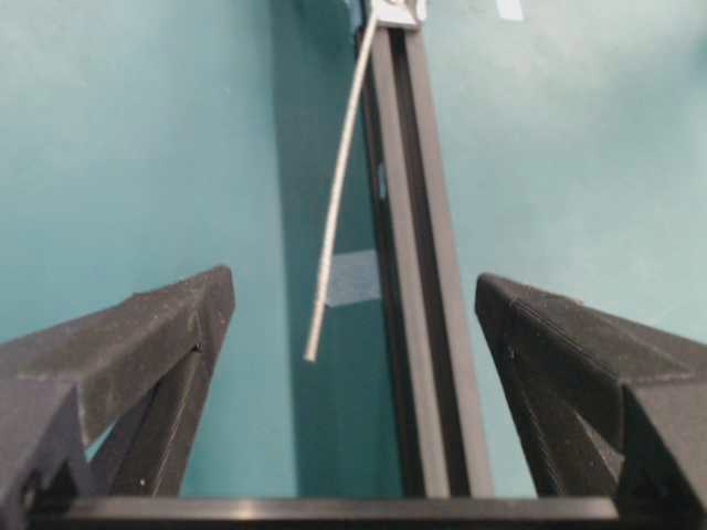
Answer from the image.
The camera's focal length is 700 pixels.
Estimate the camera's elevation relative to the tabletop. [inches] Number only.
8.6

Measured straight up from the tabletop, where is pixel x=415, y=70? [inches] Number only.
1.4

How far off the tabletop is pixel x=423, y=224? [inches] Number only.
1.2

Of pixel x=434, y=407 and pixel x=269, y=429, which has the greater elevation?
pixel x=434, y=407

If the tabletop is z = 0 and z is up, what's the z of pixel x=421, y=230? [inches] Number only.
1.2

